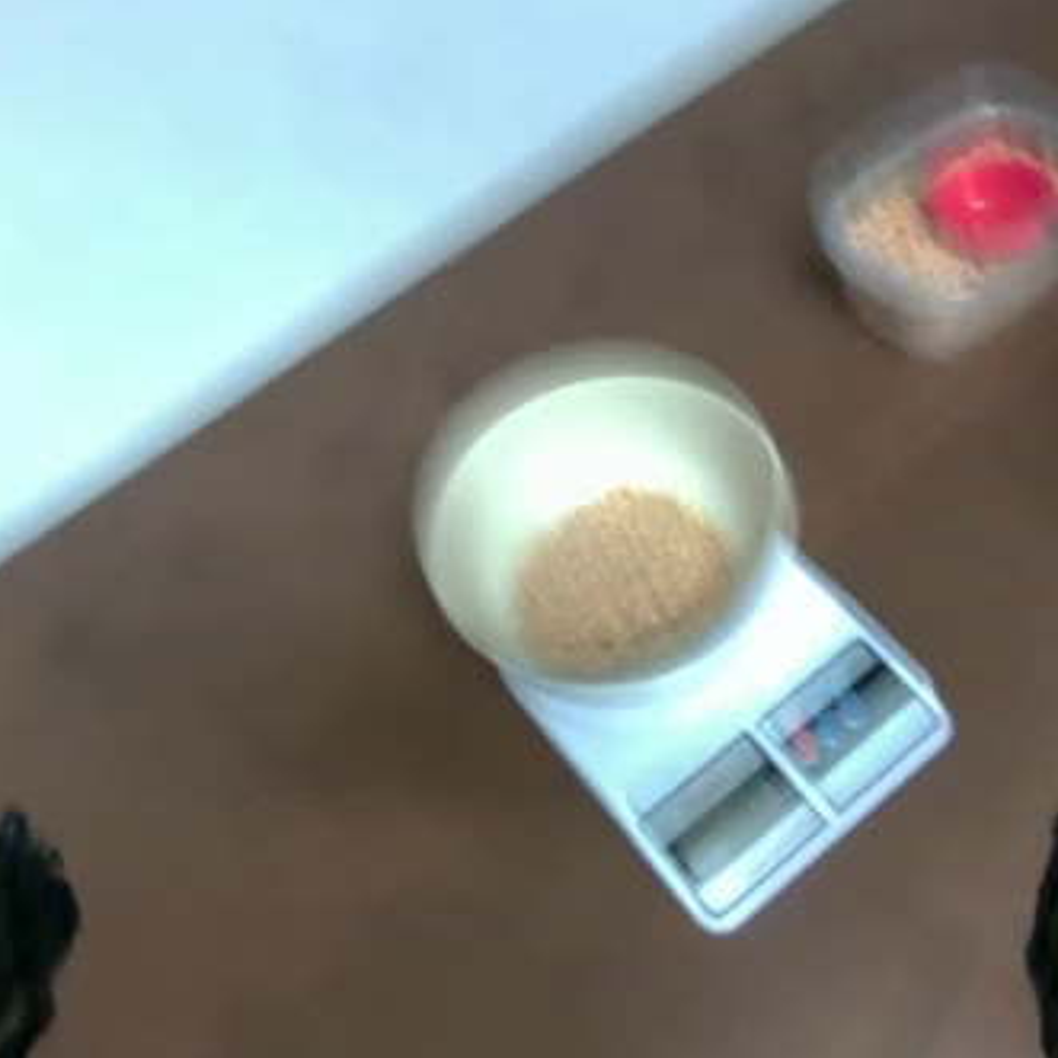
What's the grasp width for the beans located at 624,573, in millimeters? Best guess: 115 millimeters.
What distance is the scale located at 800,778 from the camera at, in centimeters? Maybe 48.2 centimeters.
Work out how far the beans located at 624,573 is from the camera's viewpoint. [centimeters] It's 52.4 centimeters away.
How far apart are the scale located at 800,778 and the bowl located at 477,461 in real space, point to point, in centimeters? Best guess: 21.5 centimeters.
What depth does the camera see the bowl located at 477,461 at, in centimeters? Approximately 51.3 centimeters.
